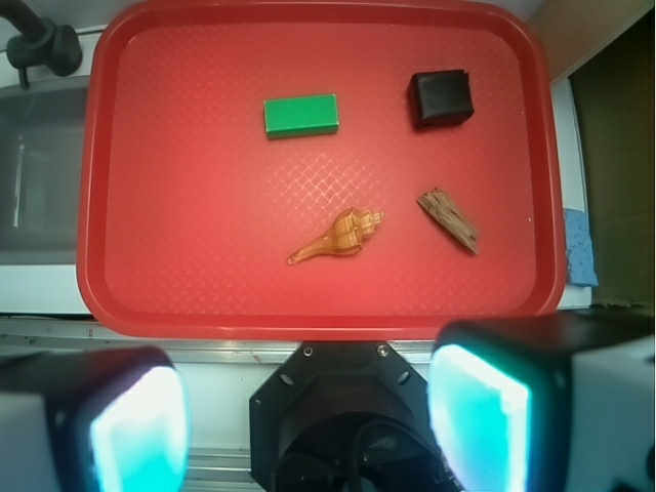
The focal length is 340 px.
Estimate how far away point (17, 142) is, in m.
0.297
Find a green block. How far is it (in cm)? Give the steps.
Pixel: (299, 115)
Opposite edges: (264, 119), (338, 112)
Apparent span = √((338 − 264)² + (119 − 112)²) = 74 px
Physical span ≈ 6.2 cm
Depth = focal length × physical span / apparent span = 340 × 6.2 / 74 = 28.5 cm
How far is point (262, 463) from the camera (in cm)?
25.5
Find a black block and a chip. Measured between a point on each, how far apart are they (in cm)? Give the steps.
Black block: pixel (441, 97), depth ≈ 27.3 cm
Chip: pixel (448, 219), depth ≈ 27.6 cm
Gap in the image plane ≈ 10.1 cm
Depth gap = 27.6 − 27.3 = 0.3 cm
Distance = √(gap in the image plane² + depth gap²) = √(10.1² + 0.3²) = 10.1 cm
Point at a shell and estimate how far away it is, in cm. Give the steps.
Pixel: (338, 236)
Opposite edges: (328, 230), (349, 254)
Apparent span = √((349 − 328)² + (254 − 230)²) = 32 px
Physical span ≈ 2.7 cm
Depth = focal length × physical span / apparent span = 340 × 2.7 / 32 = 28.7 cm
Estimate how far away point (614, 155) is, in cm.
27.1
